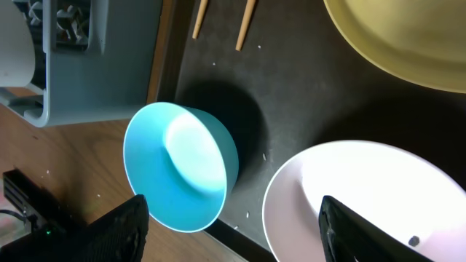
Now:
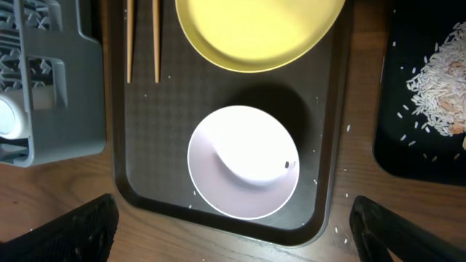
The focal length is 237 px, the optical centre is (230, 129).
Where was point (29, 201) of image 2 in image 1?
[49, 142]
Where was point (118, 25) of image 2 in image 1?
out of view
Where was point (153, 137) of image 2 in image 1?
hidden
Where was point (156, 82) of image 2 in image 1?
[237, 49]
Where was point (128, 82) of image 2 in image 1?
[193, 37]
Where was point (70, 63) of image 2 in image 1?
out of view
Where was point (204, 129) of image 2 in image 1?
[305, 156]
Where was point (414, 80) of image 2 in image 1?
out of view
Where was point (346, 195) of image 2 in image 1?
out of view
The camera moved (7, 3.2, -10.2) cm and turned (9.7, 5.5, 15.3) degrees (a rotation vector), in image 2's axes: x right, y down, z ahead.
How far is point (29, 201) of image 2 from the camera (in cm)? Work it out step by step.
In image 1: (49, 142)
Lens distortion: small
Corrected for the turn = (49, 142) rotated by (-9.7, -5.5, -15.3) degrees = (18, 243)
Disparity in y = 243 - 201 = 42 px
Pixels from centre = 243 - 129 = 114 px
Depth = (focal length · move down - pixels from centre · move ahead) / disparity = (237 · 3.2 - 114 · (-10.2)) / 42 = (758.4 - (-1162.8)) / 42 = 1921.2 / 42 = 45.7 cm
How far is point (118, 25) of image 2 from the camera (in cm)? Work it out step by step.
In image 1: out of view, so can't triangulate
Estimated depth ≈ 32.6 cm
